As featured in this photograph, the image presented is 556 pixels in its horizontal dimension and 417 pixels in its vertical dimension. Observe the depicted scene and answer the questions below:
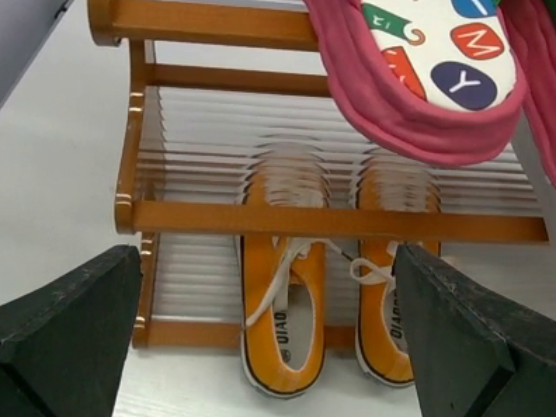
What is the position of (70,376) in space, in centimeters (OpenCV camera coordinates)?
(-3.9, 3.2, 10.4)

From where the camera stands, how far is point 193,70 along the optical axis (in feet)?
1.399

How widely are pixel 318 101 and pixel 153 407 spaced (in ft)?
1.048

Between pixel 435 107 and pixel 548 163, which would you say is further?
pixel 548 163

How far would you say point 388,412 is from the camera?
0.473 m

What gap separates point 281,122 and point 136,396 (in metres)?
0.283

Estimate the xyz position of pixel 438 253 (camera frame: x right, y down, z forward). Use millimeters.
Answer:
(147, 41, 499)

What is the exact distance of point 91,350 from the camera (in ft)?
0.377

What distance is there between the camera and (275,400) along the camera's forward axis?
1.537 feet

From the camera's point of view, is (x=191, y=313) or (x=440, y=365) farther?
(x=191, y=313)

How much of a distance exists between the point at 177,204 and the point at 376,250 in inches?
6.99

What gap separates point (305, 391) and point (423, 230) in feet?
0.511

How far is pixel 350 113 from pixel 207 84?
0.219 metres

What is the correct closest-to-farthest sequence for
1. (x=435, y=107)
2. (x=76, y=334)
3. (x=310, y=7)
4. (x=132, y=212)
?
(x=76, y=334)
(x=435, y=107)
(x=310, y=7)
(x=132, y=212)

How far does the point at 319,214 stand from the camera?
0.382m

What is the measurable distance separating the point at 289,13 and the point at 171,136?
0.274m

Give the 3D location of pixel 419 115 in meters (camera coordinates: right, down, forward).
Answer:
(0.056, -0.037, 0.216)

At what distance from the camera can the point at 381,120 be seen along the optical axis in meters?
0.227

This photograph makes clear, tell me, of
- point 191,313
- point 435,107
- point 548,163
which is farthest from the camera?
point 191,313

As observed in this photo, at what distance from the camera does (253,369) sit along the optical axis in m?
0.423

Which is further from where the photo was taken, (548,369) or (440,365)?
(440,365)

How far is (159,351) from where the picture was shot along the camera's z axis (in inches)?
18.86

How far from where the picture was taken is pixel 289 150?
1.734ft
